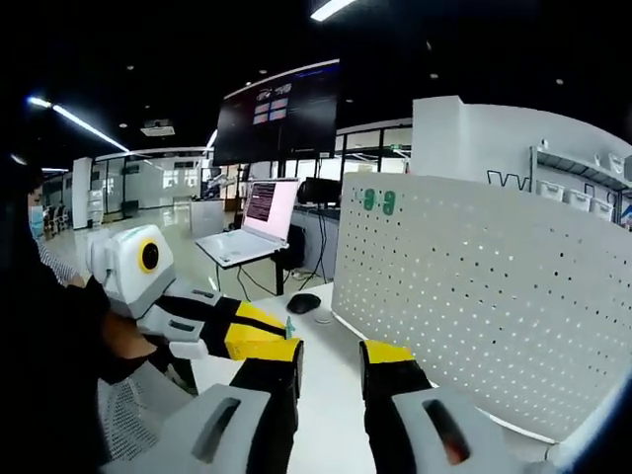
1. What is the depth value of the white table near column 326, row 415?
~0.25 m.
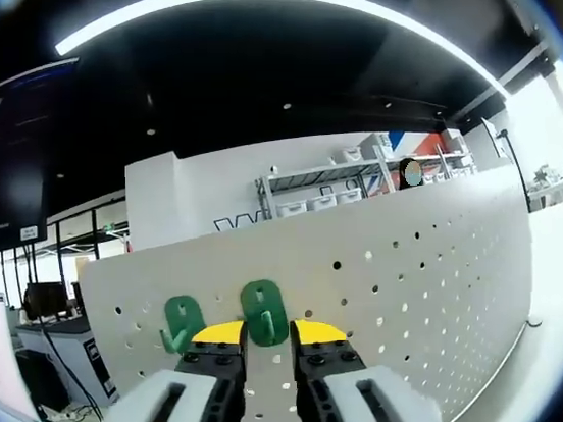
2. What is the depth value of the white pegboard near column 417, row 292?
~0.14 m.
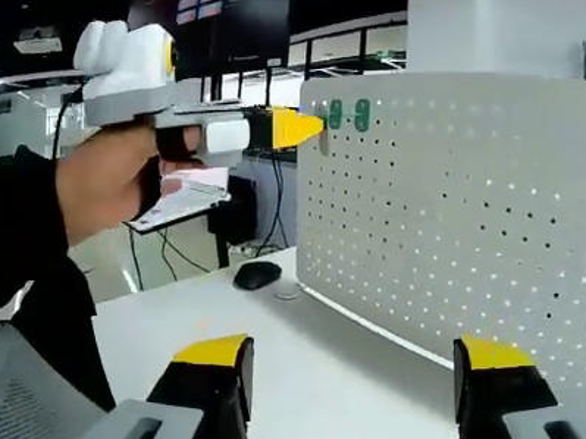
3. What is the depth value of the white table near column 301, row 392?
~0.34 m.
